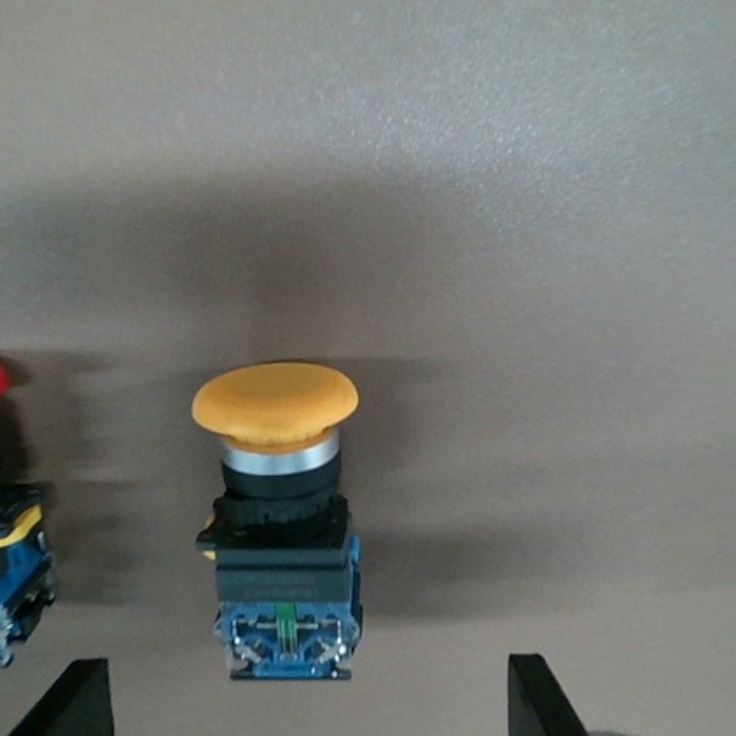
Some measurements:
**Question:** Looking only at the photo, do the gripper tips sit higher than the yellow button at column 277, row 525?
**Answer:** no

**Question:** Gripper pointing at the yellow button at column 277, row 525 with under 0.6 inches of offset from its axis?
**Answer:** no

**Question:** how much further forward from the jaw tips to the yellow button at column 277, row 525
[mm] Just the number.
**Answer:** 7

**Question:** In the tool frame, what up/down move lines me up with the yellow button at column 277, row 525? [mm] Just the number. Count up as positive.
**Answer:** 34

